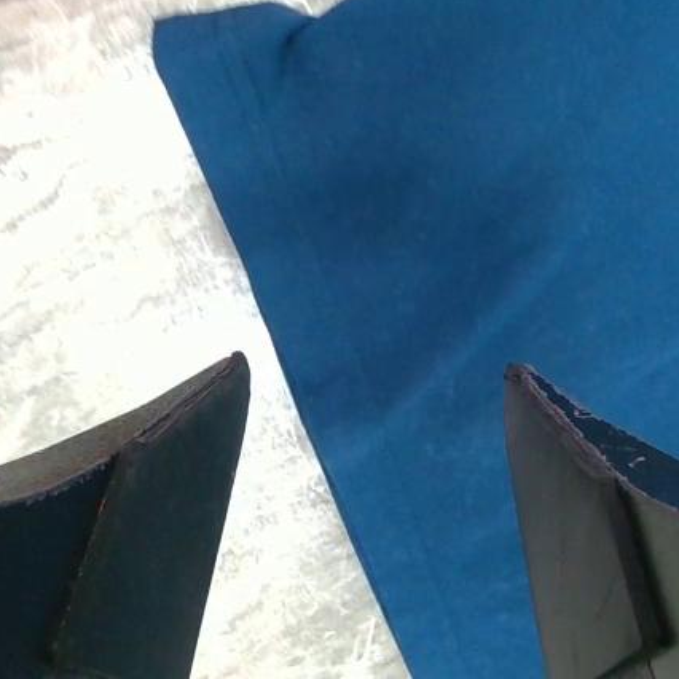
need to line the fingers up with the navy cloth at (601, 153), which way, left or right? Right, as far as I can tell.
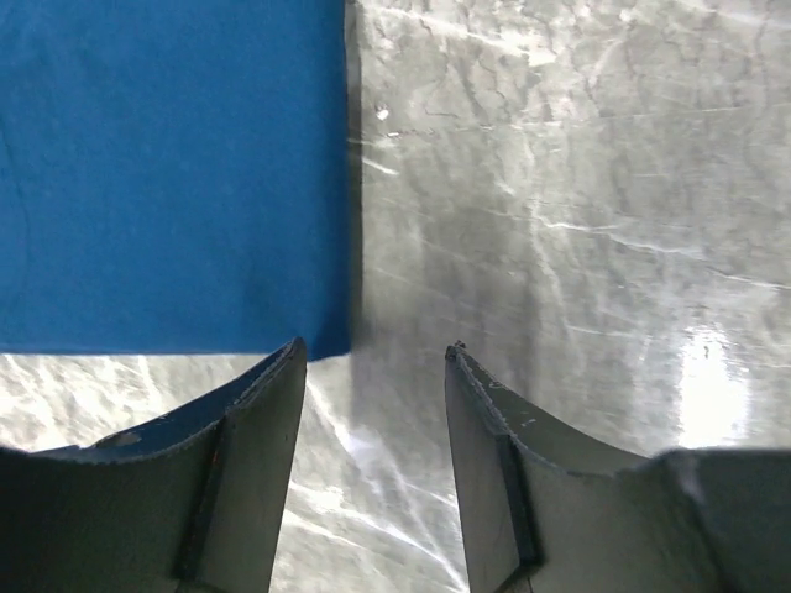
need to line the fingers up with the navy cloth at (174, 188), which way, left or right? Left, as far as I can tell.
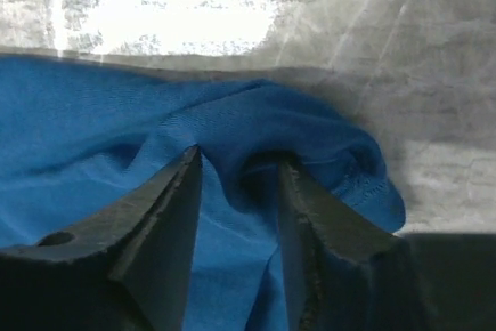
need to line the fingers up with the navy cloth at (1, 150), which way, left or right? Left, as far as I can tell.
